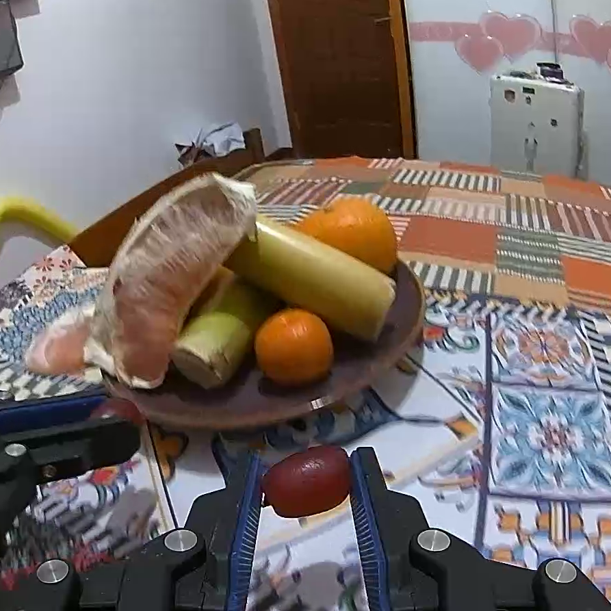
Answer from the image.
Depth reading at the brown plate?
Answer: 20.2 centimeters.
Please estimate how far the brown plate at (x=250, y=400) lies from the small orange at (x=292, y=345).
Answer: 3.5 centimeters.
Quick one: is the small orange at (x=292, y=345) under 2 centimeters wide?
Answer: No.
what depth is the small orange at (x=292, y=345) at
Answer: 19.1 centimeters.
